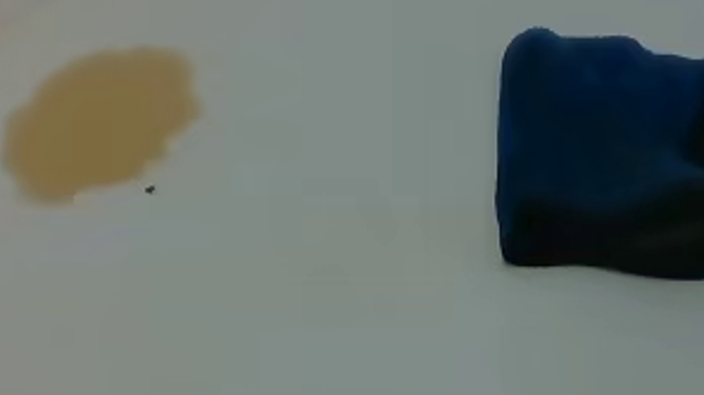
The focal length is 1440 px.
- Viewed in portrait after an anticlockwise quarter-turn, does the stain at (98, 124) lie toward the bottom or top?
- Bottom.
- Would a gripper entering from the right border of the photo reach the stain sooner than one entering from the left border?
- No.
